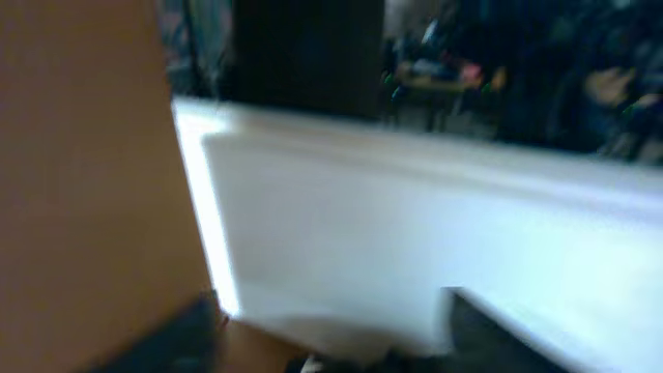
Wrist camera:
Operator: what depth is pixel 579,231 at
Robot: 314 mm
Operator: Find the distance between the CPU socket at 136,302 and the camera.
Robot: This photo doesn't show any CPU socket.
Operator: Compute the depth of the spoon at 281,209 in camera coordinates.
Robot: I can't tell, because I don't see any spoon.
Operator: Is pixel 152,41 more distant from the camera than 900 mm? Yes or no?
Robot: no
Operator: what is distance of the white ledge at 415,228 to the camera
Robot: 385 mm
